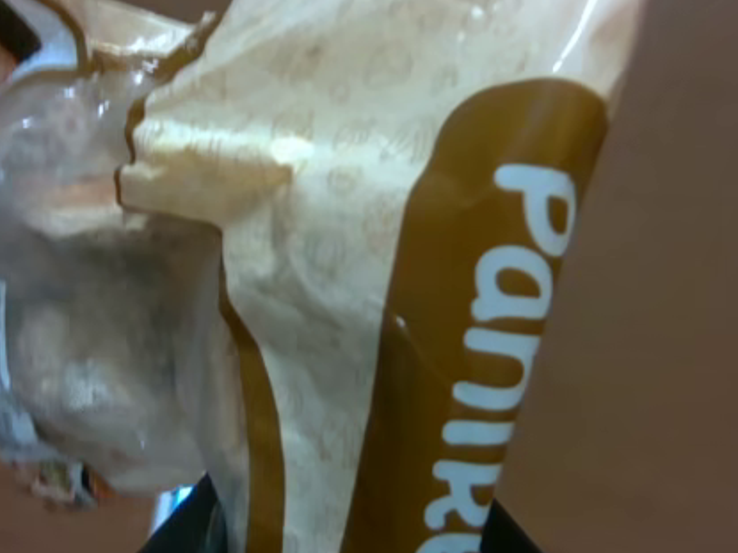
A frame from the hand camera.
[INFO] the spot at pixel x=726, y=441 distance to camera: 384 millimeters
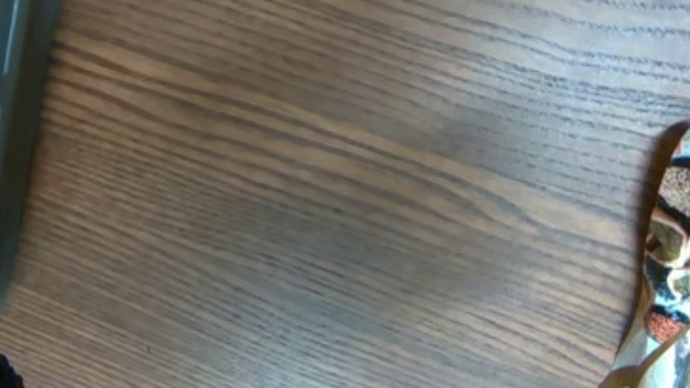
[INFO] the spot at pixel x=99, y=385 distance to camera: 275 millimeters
